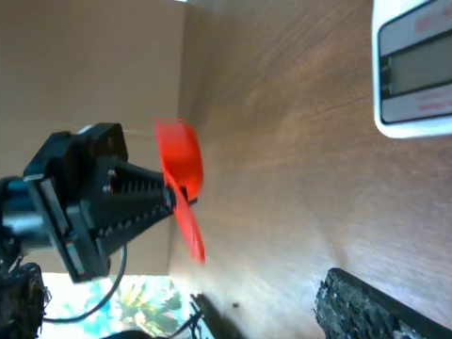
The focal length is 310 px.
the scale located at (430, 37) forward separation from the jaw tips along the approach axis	88 millimetres
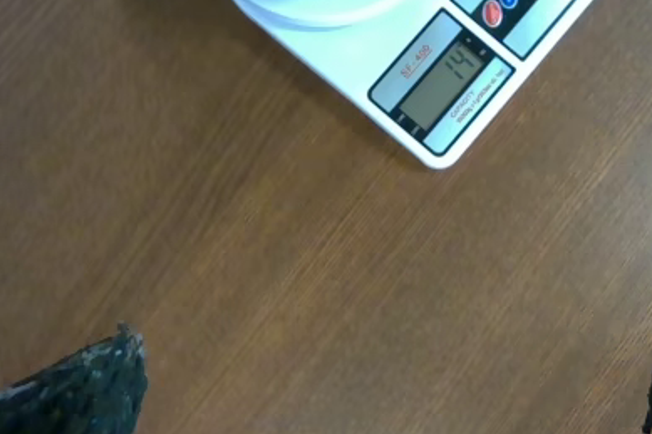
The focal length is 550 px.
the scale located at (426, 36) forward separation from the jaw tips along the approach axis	245 millimetres
